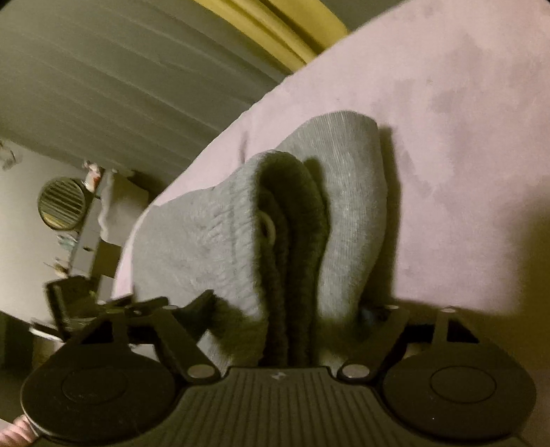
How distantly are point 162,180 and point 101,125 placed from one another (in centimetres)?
63.6

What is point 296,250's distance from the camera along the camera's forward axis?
0.14m

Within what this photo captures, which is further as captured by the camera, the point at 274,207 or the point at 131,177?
the point at 131,177

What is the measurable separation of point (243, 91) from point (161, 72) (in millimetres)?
388

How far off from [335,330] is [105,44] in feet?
4.28

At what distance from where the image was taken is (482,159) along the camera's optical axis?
0.11 m

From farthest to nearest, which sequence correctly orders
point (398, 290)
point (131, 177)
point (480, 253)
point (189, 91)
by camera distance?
point (131, 177) > point (189, 91) > point (398, 290) > point (480, 253)

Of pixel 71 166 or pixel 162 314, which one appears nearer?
pixel 162 314

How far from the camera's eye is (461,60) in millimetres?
136

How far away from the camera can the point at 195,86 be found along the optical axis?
40.68 inches

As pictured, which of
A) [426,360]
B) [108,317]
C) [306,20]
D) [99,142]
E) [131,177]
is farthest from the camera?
[131,177]

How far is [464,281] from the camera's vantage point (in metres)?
0.10

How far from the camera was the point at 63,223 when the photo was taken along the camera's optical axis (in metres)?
1.72

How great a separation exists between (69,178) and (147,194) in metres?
1.00

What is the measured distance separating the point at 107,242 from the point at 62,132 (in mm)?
864

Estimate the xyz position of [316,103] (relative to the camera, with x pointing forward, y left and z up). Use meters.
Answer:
(0.267, -0.046, 0.132)

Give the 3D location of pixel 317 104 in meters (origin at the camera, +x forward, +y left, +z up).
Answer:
(0.264, -0.046, 0.129)

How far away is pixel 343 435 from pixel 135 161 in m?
1.90

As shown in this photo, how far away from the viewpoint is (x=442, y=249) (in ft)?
0.40

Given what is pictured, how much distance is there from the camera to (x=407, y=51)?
186mm

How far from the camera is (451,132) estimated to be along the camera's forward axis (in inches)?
5.32

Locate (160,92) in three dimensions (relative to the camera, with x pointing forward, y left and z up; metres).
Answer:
(1.054, 0.539, 0.625)
